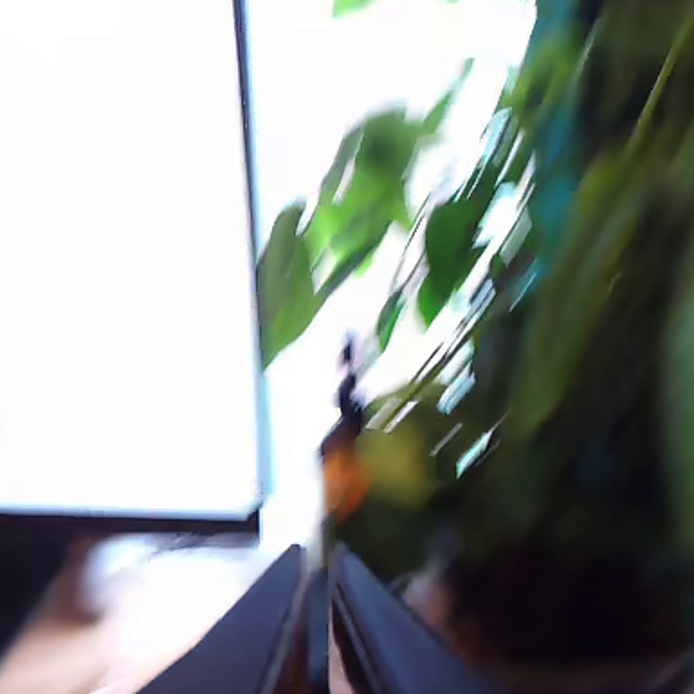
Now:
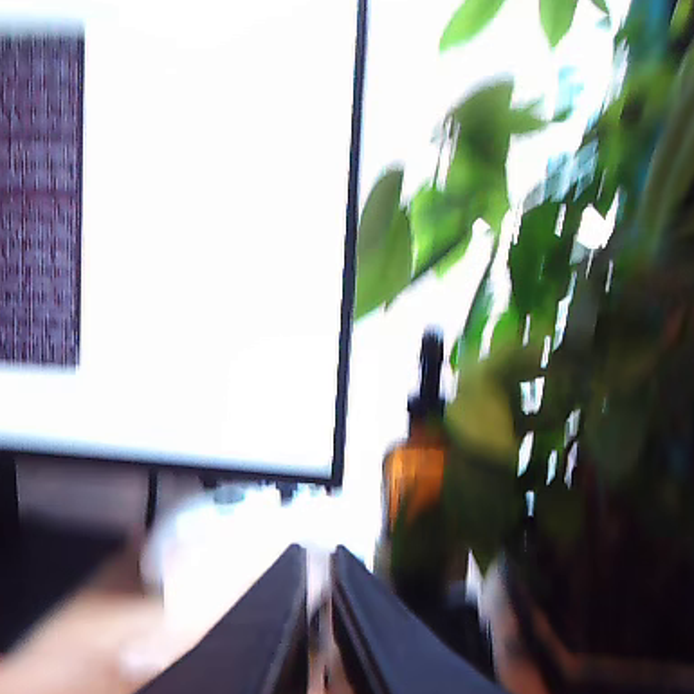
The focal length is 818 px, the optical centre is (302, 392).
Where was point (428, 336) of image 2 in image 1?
[344, 342]
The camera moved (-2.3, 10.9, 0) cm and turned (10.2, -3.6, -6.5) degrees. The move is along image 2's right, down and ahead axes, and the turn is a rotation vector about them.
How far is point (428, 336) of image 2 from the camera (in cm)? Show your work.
Same point in image 1: (344, 342)
Lens distortion: small
Without the rotation = (344, 342) rotated by (-10.2, 3.6, 6.5) degrees = (393, 496)
Shift in y = 496 − 336 = 160 px
Pixels from centre = 496 − 392 = 104 px
Depth = (focal length × move down − pixels from centre × move ahead) ÷ shift = (818 × 10.9 − 104 × 0) ÷ 160 = (8916.2 − 0) ÷ 160 = 8916.2 ÷ 160 = 55.7 cm
